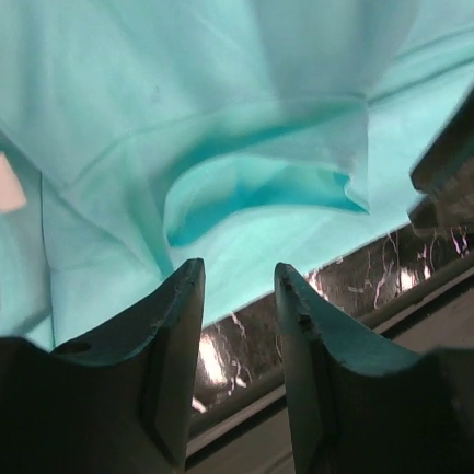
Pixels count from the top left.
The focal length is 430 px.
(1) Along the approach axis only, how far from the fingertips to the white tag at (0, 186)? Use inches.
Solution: 1.9
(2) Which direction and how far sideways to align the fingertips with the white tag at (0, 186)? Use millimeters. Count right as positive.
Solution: -107
